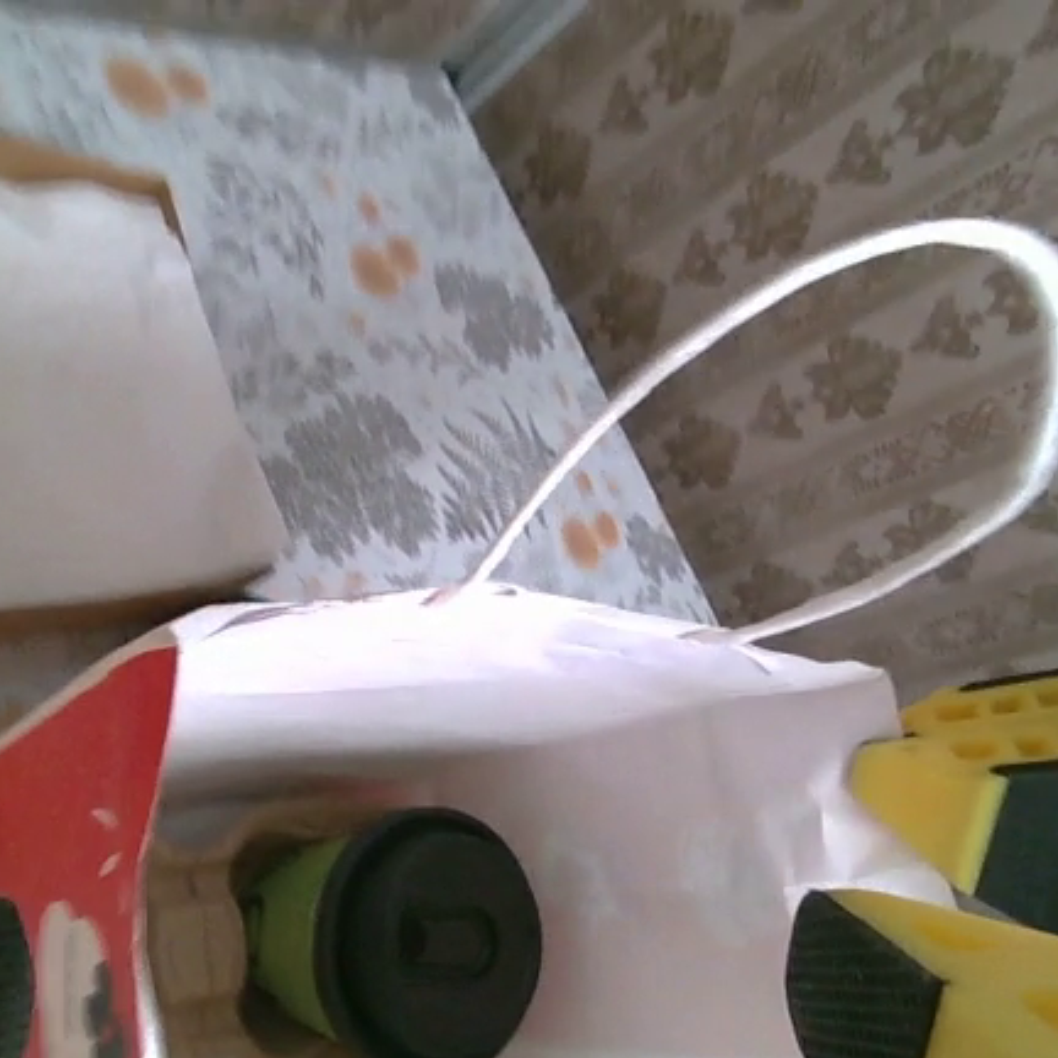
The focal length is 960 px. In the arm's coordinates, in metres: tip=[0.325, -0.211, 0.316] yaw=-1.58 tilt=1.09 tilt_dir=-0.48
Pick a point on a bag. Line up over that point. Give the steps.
Bag: pixel (657, 760)
Spot straight below the gripper: (106, 980)
Gap right in the picture ≈ 0.186 m
Gap up in the picture ≈ 0.073 m
Picture right, in the arm's axes = (cos(yaw), sin(yaw)) = (cos(-1.58), sin(-1.58)) = (-0.009, -1.000)
Picture up, in the arm's axes = (-sin(yaw), cos(yaw)) = (1.000, -0.009)
Move = gap right × picture right + gap up × picture up = 0.186 × (-0.009, -1.000) + 0.073 × (1.000, -0.009) = (0.071, -0.187) m
New position = tip + move = (0.325, -0.211) + (0.071, -0.187) = (0.396, -0.398) m
Length of the move = √(0.071² + (-0.187)²) = 0.200 m
Lined up already (within 0.02 m)? 0.200 ≥ 0.02, so no
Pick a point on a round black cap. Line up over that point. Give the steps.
Round black cap: pixel (427, 919)
Spot straight below the gripper: (106, 980)
Gap right in the picture ≈ 0.150 m
Gap up in the picture ≈ 0.030 m
Picture right, in the arm's axes = (cos(yaw), sin(yaw)) = (cos(-1.58), sin(-1.58)) = (-0.009, -1.000)
Picture up, in the arm's axes = (-sin(yaw), cos(yaw)) = (1.000, -0.009)
Move = gap right × picture right + gap up × picture up = 0.150 × (-0.009, -1.000) + 0.030 × (1.000, -0.009) = (0.029, -0.150) m
New position = tip + move = (0.325, -0.211) + (0.029, -0.150) = (0.354, -0.361) m
Length of the move = √(0.029² + (-0.150)²) = 0.153 m
Lined up already (within 0.02 m)? 0.153 ≥ 0.02, so no
